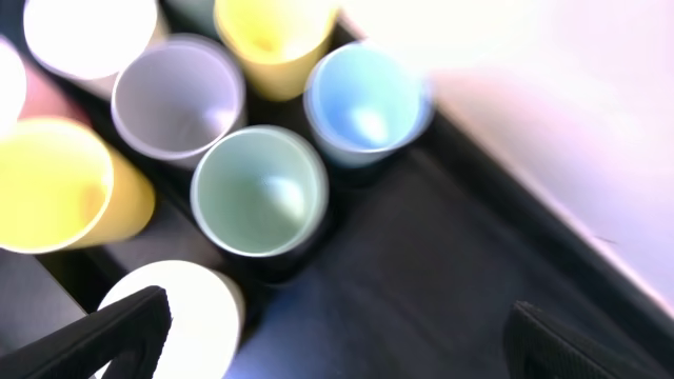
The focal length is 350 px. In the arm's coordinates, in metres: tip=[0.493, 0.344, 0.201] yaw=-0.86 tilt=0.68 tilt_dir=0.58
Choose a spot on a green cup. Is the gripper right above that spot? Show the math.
Green cup: pixel (258, 195)
Going straight down, the gripper lands at: (312, 270)
Offset right in the image: about -0.043 m
Offset up in the image: about 0.054 m
Image right, in the arm's axes = (cos(yaw), sin(yaw)) = (cos(-0.86), sin(-0.86)) = (0.652, -0.758)
Image up, in the arm's axes = (-sin(yaw), cos(yaw)) = (0.758, 0.652)
Move = offset right * image right + offset up * image up = -0.043 * (0.652, -0.758) + 0.054 * (0.758, 0.652) = (0.013, 0.068) m
Target = tip + move = (0.493, 0.344) + (0.013, 0.068) = (0.506, 0.412) m
Distance to move = sqrt(0.013^2 + 0.068^2) = 0.069 m
Lined up (within 0.02 m)? 0.069 >= 0.02, so no
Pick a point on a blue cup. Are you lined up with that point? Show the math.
Blue cup: pixel (362, 105)
Going straight down, the gripper lands at: (312, 270)
Offset right in the image: about 0.031 m
Offset up in the image: about 0.121 m
Image right, in the arm's axes = (cos(yaw), sin(yaw)) = (cos(-0.86), sin(-0.86)) = (0.652, -0.758)
Image up, in the arm's axes = (-sin(yaw), cos(yaw)) = (0.758, 0.652)
Move = offset right * image right + offset up * image up = 0.031 * (0.652, -0.758) + 0.121 * (0.758, 0.652) = (0.112, 0.055) m
Target = tip + move = (0.493, 0.344) + (0.112, 0.055) = (0.605, 0.399) m
Distance to move = sqrt(0.112^2 + 0.055^2) = 0.125 m
Lined up (within 0.02 m)? 0.125 >= 0.02, so no
